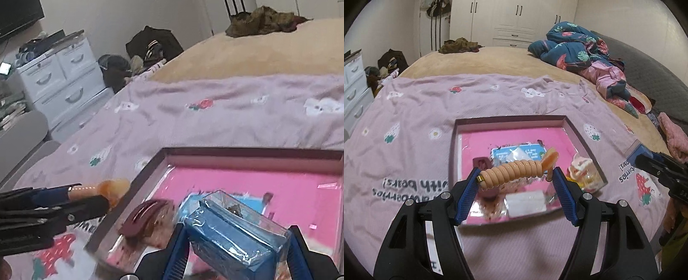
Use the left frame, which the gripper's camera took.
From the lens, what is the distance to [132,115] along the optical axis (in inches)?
28.62

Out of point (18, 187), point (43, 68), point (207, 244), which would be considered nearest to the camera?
point (207, 244)

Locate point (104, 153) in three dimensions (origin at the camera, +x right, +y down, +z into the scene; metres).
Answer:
(-0.161, 0.027, 0.609)

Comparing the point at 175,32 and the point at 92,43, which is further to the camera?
the point at 175,32

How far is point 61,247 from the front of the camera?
39.8 cm

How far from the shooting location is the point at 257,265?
8.6cm

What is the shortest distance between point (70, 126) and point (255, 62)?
3.841ft

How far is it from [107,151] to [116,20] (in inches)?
80.94

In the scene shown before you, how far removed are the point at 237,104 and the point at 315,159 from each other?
269mm

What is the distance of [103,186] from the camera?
0.23 metres

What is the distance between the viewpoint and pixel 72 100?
156.1cm

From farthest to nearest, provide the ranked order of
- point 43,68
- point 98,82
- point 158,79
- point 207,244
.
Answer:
point 98,82, point 43,68, point 158,79, point 207,244

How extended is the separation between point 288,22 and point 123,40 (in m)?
1.60

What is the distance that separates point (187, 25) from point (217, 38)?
184.6 centimetres

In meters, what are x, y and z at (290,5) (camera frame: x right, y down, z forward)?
(1.040, -1.342, 2.095)

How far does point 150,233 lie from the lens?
0.32m

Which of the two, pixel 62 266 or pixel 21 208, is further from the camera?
pixel 62 266

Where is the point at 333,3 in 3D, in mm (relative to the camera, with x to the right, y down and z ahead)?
(1371, -1327, 1845)

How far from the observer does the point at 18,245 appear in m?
0.15

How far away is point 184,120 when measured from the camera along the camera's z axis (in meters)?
0.58

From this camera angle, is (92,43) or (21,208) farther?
(92,43)

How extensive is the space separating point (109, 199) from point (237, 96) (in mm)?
450

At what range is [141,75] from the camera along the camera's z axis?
6.237 feet
